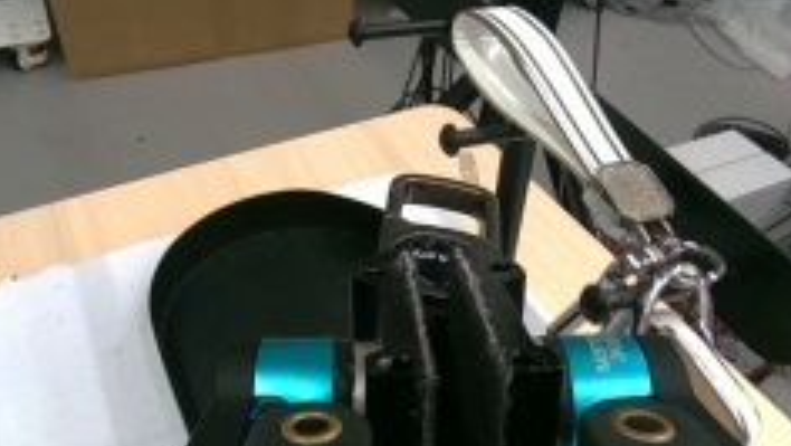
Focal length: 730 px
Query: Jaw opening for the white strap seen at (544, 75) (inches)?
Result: 0.7
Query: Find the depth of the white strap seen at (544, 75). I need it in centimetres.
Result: 18.9
